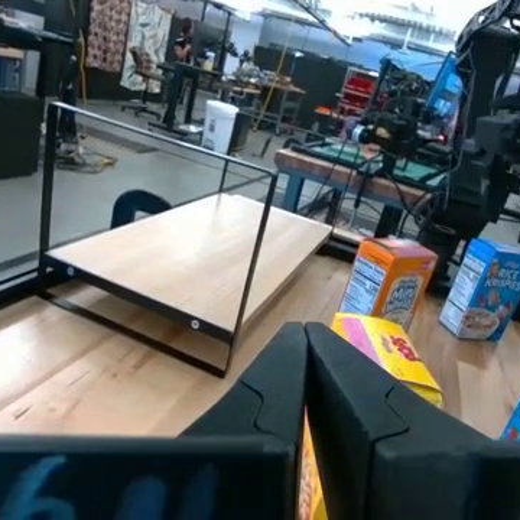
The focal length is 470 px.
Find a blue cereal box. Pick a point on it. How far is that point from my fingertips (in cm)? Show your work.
Where the fingertips would meet: pixel (309, 346), depth: about 11.0 cm
Blue cereal box: pixel (499, 266), depth: about 55.4 cm
Forward = object depth - fingertip depth = 55.4 - 11.0 = 44.4 cm
Right of the fingertips: about 26.7 cm
Down from the fingertips: about -1.6 cm
Total distance = sqrt(forward^2 + right^2 + down^2) = sqrt(44.4^2 + 26.7^2 + (-1.6)^2) = 51.8 cm
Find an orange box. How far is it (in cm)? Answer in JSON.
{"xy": [393, 266], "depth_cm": 43.6}
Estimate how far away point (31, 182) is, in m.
3.367
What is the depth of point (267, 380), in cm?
7.4
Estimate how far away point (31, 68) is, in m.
3.800
